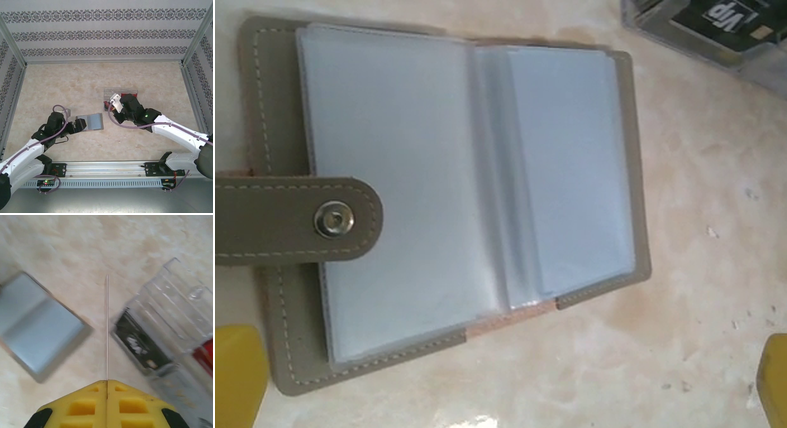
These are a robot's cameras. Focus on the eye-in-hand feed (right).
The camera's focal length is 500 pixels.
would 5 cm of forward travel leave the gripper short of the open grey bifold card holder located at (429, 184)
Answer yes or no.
Yes.
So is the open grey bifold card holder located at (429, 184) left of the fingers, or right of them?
Left.
